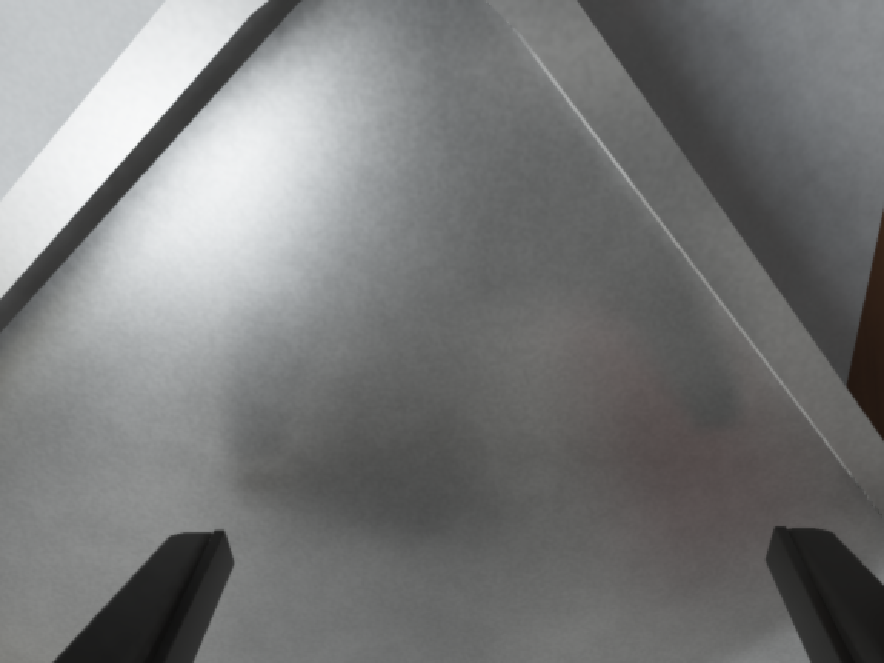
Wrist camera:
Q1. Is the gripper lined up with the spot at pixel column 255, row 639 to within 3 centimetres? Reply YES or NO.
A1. NO.

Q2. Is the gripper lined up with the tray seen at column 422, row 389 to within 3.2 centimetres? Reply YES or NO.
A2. YES.

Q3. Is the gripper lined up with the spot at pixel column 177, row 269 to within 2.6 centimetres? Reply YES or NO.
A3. NO.

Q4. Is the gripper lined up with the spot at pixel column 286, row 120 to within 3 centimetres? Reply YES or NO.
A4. NO.

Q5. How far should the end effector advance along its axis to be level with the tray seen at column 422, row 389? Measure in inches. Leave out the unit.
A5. 0.6

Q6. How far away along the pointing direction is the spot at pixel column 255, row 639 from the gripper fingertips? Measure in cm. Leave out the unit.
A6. 1.2

